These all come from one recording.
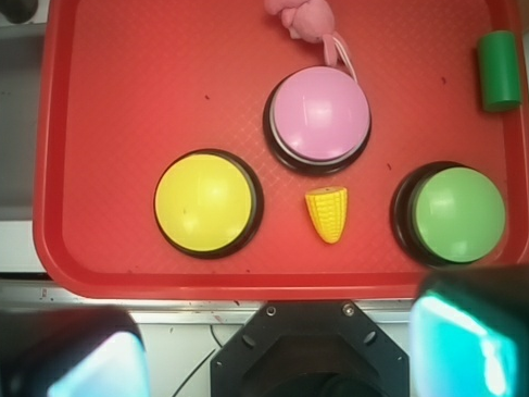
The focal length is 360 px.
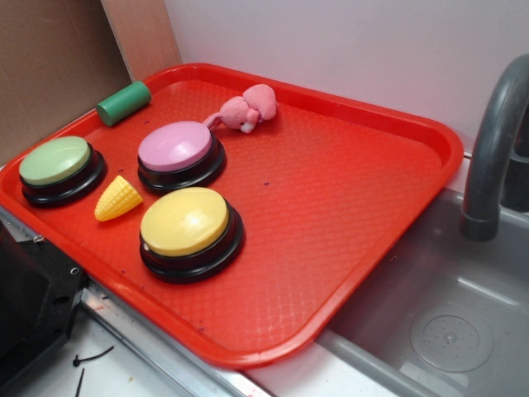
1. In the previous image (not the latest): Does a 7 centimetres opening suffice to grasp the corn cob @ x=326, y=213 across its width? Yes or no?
Yes
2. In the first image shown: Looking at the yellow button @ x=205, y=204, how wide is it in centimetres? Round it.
The yellow button @ x=205, y=204: about 7 centimetres.
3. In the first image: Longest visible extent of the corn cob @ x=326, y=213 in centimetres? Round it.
4 centimetres or so.
